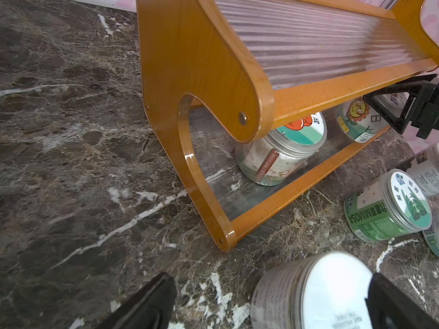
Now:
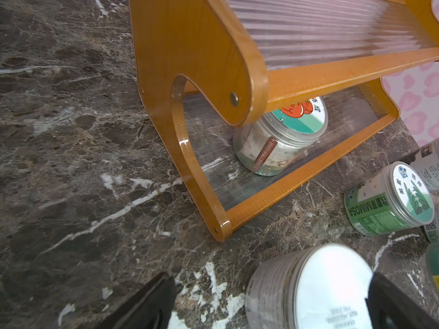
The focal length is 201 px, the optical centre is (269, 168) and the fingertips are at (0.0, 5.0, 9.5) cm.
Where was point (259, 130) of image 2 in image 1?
[261, 142]
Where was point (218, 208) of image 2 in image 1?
[223, 219]
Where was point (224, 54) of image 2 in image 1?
[233, 77]
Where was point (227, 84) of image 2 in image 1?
[236, 104]
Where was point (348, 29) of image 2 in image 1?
[341, 46]
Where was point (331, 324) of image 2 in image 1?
out of view
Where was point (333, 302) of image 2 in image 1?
[339, 308]
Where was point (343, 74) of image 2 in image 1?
[341, 90]
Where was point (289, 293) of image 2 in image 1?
[295, 301]
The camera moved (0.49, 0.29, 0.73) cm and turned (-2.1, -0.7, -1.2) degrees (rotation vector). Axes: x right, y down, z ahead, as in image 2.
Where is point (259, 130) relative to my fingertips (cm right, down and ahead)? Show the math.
In image 1: (261, 142)
Lens distortion: small
Without the rotation = (261, 142) rotated by (2.1, 0.7, 1.2) degrees = (264, 134)
Shift in x = 264 - 259 = 5 px, too small to triangulate
Estimated depth ≈ 20.1 cm
Right of the camera ≈ -1.1 cm
Down from the camera ≈ -3.6 cm
Offset = (right, down, depth) - fingertips = (-1.1, -3.6, 20.1) - (0.0, 5.0, 9.5) = (-1.1, -8.6, 10.6) cm
Would the fingertips close on that exact spot? no
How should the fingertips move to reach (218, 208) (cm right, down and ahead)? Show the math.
In image 1: (223, 219)
Lens distortion: small
Without the rotation = (223, 219) rotated by (2.1, 0.7, 1.2) degrees = (225, 210)
Shift in x = 225 - 218 = 7 px, too small to triangulate
Estimated depth ≈ 19.1 cm
Right of the camera ≈ -4.8 cm
Down from the camera ≈ 3.6 cm
Offset = (right, down, depth) - fingertips = (-4.8, 3.6, 19.1) - (0.0, 5.0, 9.5) = (-4.8, -1.4, 9.6) cm
Would the fingertips close on that exact spot? no
